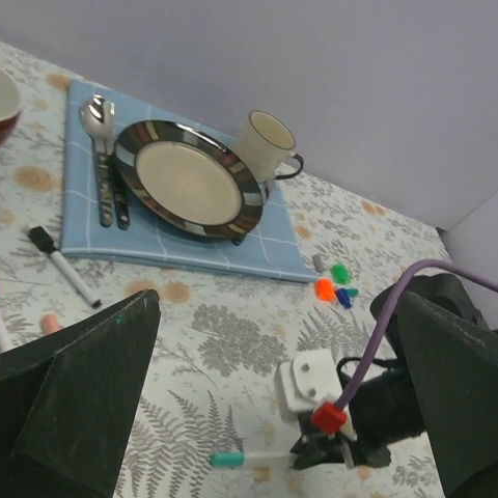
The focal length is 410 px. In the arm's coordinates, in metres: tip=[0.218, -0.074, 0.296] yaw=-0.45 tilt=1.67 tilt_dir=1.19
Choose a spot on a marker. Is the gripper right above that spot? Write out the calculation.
Marker: at (38, 236)
Spot straight below the gripper: (76, 493)
Error right in the picture ~ -0.118 m
Error up in the picture ~ 0.207 m
Picture right, in the arm's axes = (cos(yaw), sin(yaw)) = (cos(-0.45), sin(-0.45)) = (0.900, -0.435)
Picture up, in the arm's axes = (-sin(yaw), cos(yaw)) = (0.435, 0.900)
Move = error right * picture right + error up * picture up = -0.118 * (0.900, -0.435) + 0.207 * (0.435, 0.900) = (-0.016, 0.238) m
New position = tip + move = (0.218, -0.074) + (-0.016, 0.238) = (0.202, 0.164) m
Length of the move = sqrt((-0.016)**2 + 0.238**2) = 0.239 m
Lined up (within 0.02 m)? 0.239 >= 0.02, so no
